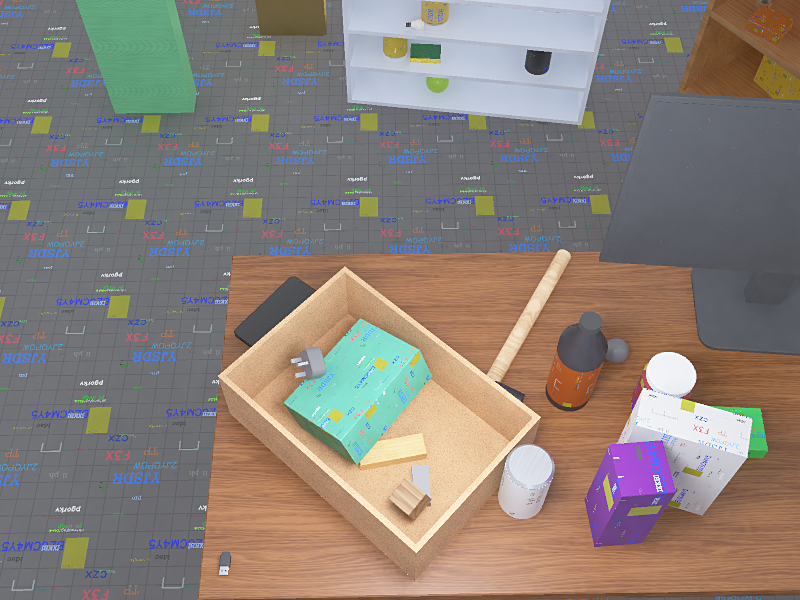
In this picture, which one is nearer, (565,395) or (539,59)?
(565,395)

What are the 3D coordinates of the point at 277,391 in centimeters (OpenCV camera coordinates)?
(-19.0, 14.2, 144.4)

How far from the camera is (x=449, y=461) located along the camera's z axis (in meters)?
1.381

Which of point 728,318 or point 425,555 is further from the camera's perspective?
point 728,318

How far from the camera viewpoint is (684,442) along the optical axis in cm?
118.7

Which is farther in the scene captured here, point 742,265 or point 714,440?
point 742,265

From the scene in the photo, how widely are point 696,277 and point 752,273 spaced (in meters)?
0.096

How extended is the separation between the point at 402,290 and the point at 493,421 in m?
0.288

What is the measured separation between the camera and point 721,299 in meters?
1.534

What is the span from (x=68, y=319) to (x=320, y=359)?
1386 mm

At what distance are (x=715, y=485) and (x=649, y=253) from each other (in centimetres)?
36.6

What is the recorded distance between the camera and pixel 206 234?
264.9 cm

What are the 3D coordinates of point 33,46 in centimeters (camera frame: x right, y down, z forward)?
(-121.2, -83.9, 307.4)

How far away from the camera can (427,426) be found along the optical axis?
1.412 meters

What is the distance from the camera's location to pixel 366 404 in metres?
1.308

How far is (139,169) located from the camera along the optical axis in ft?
9.127

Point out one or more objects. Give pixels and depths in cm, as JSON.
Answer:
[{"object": "box", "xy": [629, 493], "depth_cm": 115.5}, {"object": "charger", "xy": [310, 364], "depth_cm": 133.2}]

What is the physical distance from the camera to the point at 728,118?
3.863ft
